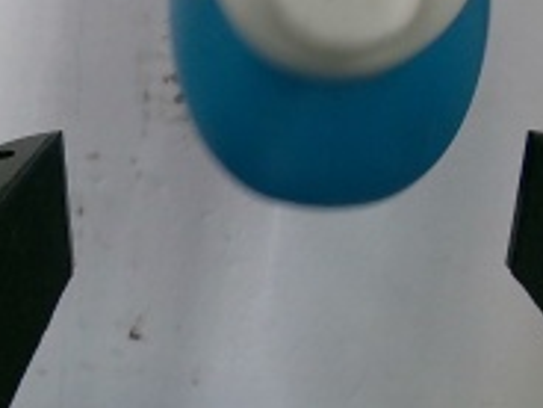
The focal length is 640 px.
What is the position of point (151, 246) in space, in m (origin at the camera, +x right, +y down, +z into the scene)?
(-0.068, 0.024, 0.361)

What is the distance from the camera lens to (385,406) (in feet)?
1.20

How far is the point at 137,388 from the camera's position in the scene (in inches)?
14.38

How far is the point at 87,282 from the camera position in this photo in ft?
1.19

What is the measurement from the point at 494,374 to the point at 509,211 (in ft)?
0.29

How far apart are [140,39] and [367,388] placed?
0.762 feet

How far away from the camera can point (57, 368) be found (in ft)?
1.20

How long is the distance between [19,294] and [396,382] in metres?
0.31

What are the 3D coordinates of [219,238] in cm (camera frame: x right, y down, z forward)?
(-2.9, 1.9, 36.1)

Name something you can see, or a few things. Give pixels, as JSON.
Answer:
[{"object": "bottle", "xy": [302, 122]}]

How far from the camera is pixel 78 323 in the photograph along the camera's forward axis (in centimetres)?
36.3

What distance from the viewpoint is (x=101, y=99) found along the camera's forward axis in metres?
0.36

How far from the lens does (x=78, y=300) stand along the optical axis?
1.190 feet

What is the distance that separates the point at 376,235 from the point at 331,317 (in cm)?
5.2

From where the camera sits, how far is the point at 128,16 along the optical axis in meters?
0.35
